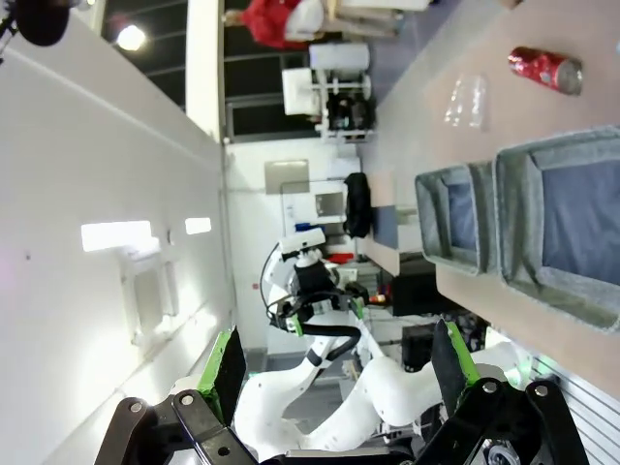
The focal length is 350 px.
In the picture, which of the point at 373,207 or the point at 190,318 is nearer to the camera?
the point at 373,207

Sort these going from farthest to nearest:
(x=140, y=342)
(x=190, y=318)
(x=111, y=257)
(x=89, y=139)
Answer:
(x=190, y=318)
(x=140, y=342)
(x=111, y=257)
(x=89, y=139)

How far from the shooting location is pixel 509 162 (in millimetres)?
496

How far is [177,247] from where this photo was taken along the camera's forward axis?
3580mm

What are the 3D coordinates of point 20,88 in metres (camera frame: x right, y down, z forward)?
(-1.490, -0.785, 1.280)

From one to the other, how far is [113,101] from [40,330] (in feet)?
5.762

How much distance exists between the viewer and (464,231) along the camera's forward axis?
781 mm

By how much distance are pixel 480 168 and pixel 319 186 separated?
5086 mm

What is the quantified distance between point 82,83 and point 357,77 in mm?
3334

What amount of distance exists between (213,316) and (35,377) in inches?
125.11

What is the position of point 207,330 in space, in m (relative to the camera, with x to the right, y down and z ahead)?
(-1.227, 1.116, 4.165)

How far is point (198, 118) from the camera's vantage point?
215.42 inches

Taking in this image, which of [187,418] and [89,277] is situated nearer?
[187,418]

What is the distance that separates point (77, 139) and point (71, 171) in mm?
230

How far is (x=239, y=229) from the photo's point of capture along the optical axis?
570.8 cm

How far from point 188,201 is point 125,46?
228.6 centimetres

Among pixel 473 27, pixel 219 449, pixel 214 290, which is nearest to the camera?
pixel 219 449

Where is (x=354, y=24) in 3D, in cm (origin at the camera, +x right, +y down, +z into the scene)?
(40.8, -189.8, 273.1)

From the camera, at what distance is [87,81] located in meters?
1.916

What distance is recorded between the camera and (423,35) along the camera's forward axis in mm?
2556

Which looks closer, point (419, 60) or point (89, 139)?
point (89, 139)

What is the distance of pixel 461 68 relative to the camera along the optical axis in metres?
0.695

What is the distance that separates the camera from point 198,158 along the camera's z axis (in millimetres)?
4384
